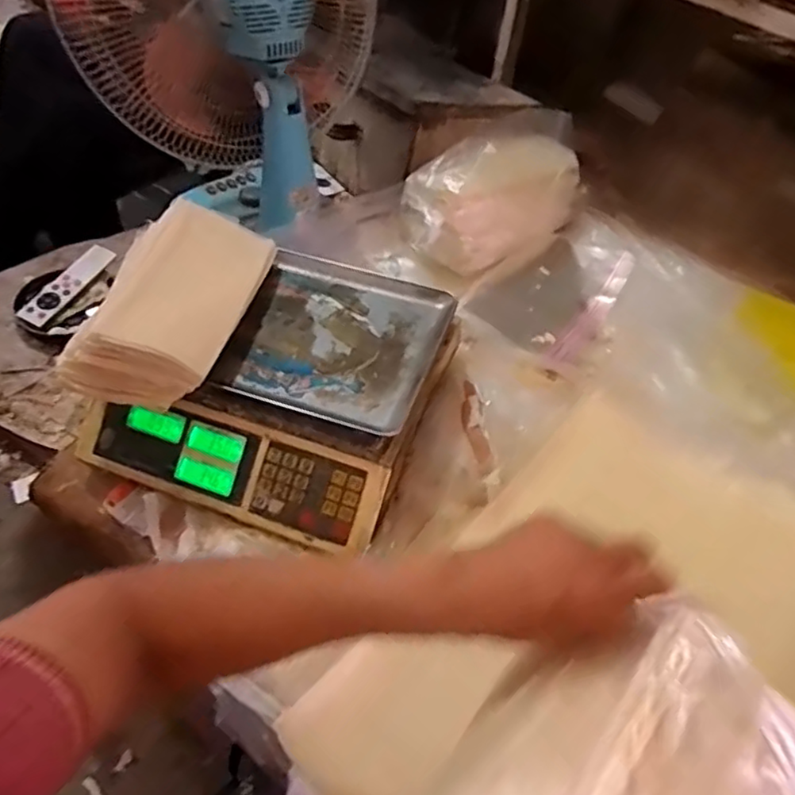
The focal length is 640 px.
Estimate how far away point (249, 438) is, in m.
0.666
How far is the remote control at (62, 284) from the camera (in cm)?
85.6
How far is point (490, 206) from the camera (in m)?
0.904
